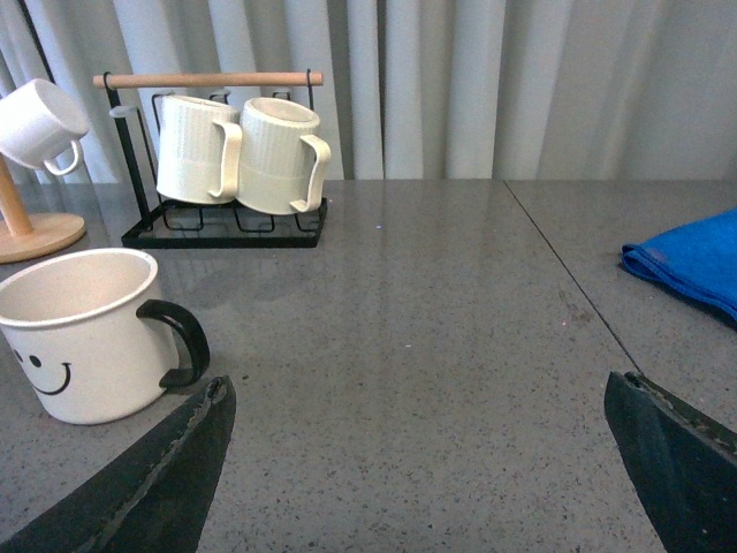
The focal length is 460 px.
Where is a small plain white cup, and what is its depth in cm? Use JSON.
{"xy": [285, 158], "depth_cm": 44.2}
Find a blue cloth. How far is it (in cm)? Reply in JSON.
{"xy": [692, 258], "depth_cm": 43.2}
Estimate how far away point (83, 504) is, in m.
0.064
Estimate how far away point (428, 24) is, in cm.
63.7
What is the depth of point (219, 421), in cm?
9.1
